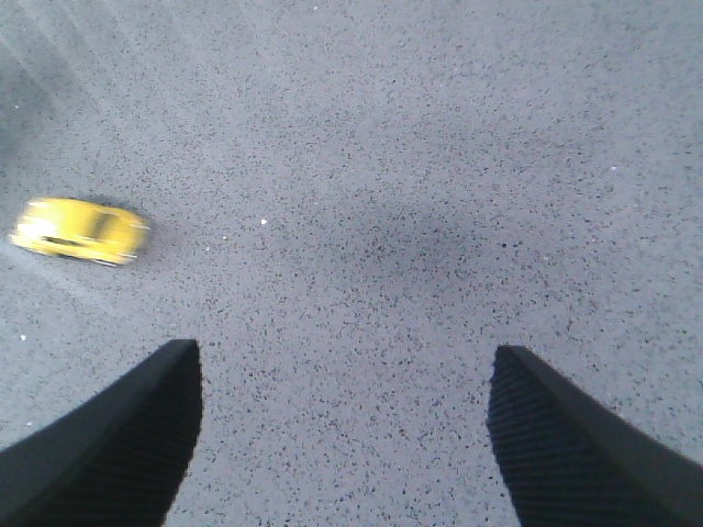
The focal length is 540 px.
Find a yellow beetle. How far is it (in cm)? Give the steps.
Pixel: (57, 225)
Opposite edges: (74, 256), (84, 201)
Size in pixels = sqrt((84 - 74)**2 + (256 - 201)**2) = 56 px
Actual size ~ 4.4 cm
Distance from the camera = focal length * actual size / size in pixels = 540 * 4.4 / 56 = 42.4 cm
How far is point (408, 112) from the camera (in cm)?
46.6
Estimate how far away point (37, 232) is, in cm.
42.3
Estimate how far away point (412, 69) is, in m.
0.484
